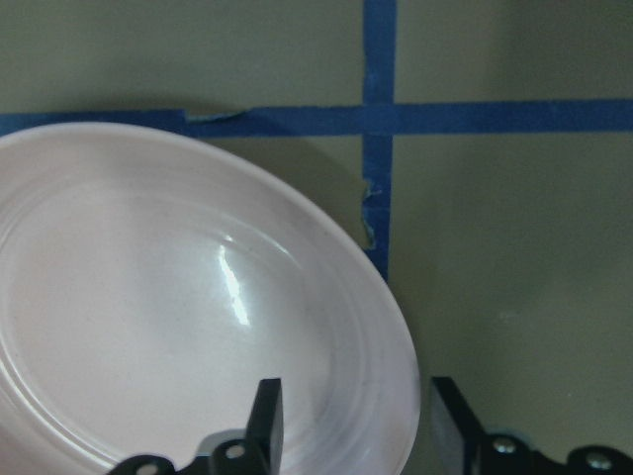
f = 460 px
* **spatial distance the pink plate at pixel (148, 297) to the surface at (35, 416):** 0.087 meters
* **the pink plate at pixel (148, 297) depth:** 0.179 meters
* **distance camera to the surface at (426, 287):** 0.172 meters
